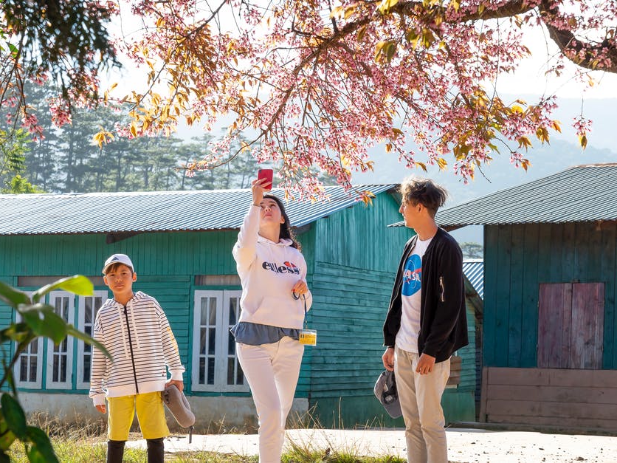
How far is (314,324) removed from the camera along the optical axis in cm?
1600

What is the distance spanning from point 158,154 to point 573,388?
55.0m

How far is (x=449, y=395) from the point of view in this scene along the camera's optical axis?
70.9 feet

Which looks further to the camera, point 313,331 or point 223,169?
point 223,169

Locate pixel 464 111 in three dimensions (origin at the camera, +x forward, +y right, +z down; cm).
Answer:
(731, 112, -86)

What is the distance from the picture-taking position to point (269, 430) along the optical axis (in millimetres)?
5669

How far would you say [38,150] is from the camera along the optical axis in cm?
6499

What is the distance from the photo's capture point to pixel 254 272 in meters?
5.95

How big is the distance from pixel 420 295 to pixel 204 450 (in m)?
3.60

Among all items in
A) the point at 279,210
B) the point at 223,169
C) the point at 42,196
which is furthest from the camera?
the point at 223,169

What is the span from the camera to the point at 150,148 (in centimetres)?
6782

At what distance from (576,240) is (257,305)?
9304 mm

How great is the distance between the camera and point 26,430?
1931 mm

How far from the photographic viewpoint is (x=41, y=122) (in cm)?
6386

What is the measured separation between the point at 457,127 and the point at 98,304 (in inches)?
424

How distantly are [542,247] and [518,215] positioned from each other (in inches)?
27.1

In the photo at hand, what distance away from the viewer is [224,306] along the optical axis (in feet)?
53.4

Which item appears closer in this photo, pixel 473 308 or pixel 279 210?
pixel 279 210

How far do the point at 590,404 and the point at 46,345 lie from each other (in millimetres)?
8846

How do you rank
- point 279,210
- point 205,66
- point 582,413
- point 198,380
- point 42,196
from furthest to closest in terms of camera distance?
point 42,196 → point 198,380 → point 582,413 → point 205,66 → point 279,210

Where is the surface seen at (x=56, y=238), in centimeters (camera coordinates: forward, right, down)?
(1764, -433, 11)

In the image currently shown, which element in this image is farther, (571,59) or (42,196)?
(42,196)

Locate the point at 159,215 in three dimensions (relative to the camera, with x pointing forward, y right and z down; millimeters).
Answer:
(17124, -2498, -271)
